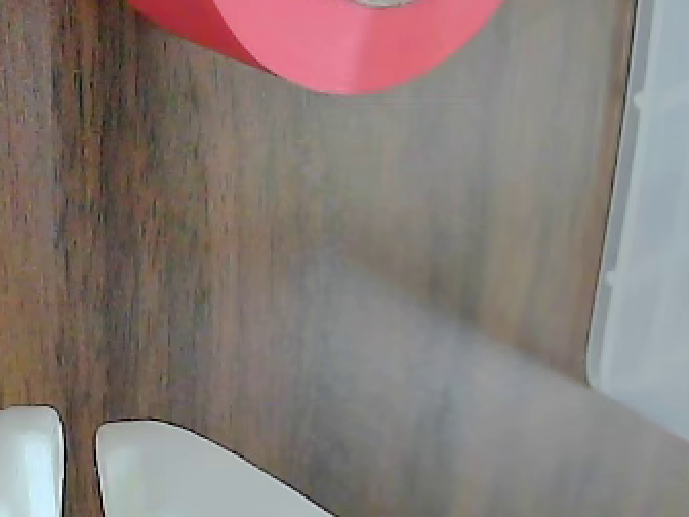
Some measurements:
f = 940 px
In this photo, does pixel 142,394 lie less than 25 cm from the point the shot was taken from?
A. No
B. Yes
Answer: B
